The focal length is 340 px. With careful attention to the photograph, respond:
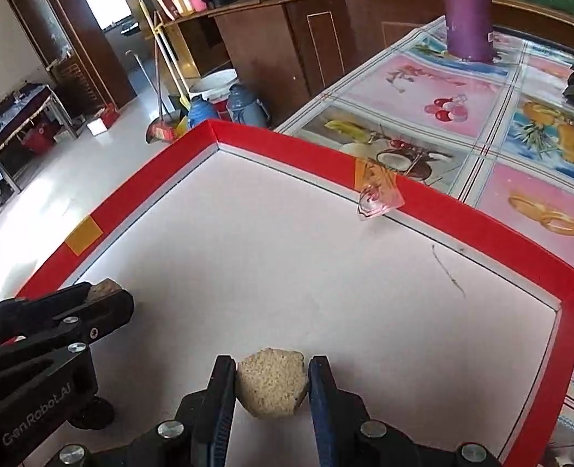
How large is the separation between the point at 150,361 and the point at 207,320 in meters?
0.036

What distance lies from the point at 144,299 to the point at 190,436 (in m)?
0.119

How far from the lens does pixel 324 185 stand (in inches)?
7.95

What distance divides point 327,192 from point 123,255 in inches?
5.38

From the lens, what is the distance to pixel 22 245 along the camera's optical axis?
6.019 ft

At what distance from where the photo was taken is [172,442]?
66mm

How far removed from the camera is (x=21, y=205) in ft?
7.606

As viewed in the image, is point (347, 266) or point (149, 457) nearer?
point (149, 457)

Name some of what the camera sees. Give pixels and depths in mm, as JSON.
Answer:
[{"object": "tablecloth", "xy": [549, 166], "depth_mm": 191}]

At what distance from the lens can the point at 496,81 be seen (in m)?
0.288

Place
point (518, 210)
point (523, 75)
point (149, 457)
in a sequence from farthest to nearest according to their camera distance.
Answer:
point (523, 75)
point (518, 210)
point (149, 457)

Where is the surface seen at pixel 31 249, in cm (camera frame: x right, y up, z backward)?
(-167.1, -4.5, -175.0)

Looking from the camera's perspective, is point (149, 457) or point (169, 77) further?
point (169, 77)

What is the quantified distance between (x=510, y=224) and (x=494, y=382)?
3.92 inches

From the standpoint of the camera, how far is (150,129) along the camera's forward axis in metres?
2.116

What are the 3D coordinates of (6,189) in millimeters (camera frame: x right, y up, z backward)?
(-2903, 580, -2595)

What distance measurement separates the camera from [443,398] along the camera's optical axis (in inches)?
4.47

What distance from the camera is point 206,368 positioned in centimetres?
14.1
